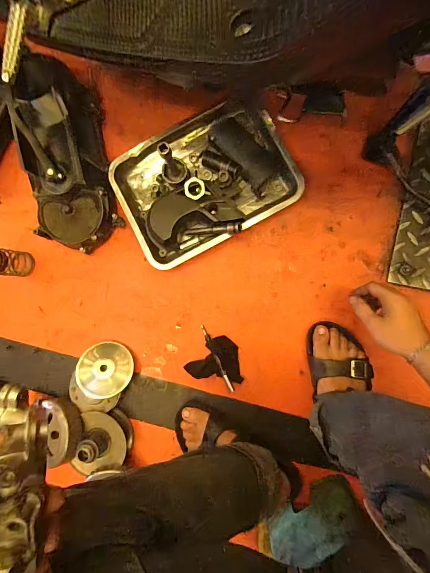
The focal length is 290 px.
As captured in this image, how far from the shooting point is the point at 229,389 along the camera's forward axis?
0.600 metres

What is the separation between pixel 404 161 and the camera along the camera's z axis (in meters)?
0.594

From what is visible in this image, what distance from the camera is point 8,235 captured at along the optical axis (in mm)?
710

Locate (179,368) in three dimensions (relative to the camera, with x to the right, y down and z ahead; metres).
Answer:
(-0.078, 0.178, 0.635)

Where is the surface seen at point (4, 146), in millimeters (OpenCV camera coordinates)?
(-494, -329, 689)

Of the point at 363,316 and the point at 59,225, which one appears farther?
the point at 59,225

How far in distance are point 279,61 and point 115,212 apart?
1.451 feet

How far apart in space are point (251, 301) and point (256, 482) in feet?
1.049

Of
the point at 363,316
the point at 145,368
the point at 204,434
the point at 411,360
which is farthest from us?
the point at 145,368

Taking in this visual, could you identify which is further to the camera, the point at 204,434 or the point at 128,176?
the point at 128,176

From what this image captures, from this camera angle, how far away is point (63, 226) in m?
0.605

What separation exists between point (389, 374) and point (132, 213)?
61.2cm

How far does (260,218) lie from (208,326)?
0.247 metres

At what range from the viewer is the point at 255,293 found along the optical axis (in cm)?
62.1

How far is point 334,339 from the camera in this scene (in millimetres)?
568

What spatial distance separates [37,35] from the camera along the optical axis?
17.10 inches

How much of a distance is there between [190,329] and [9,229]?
0.509m

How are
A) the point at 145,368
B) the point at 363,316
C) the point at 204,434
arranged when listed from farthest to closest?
1. the point at 145,368
2. the point at 204,434
3. the point at 363,316

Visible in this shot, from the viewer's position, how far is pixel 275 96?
59.5 centimetres

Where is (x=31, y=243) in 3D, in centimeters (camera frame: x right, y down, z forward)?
(-44.4, -10.3, 71.1)

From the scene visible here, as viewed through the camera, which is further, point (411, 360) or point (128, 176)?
point (128, 176)

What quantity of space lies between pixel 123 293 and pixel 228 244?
25.9cm

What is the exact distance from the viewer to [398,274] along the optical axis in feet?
1.925
